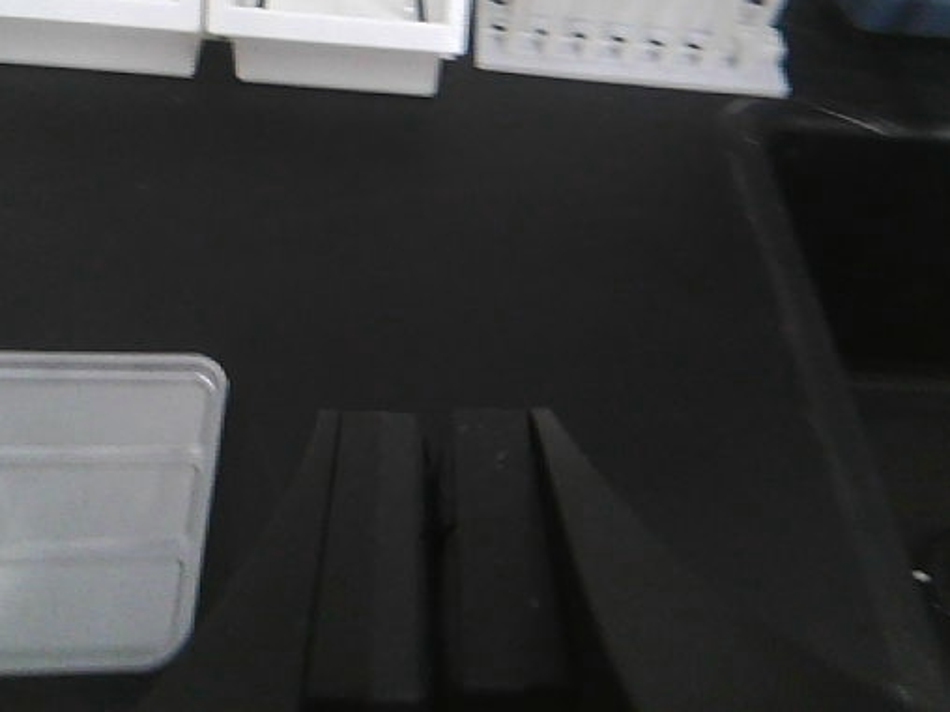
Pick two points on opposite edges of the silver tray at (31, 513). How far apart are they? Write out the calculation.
Physical size ≈ 14.4 cm
Edge pixels: (31, 354), (31, 671)
Apparent size = 671 − 354 = 317 px
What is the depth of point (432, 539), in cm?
9.5
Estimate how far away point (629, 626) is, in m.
0.08
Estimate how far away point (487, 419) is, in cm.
11.3
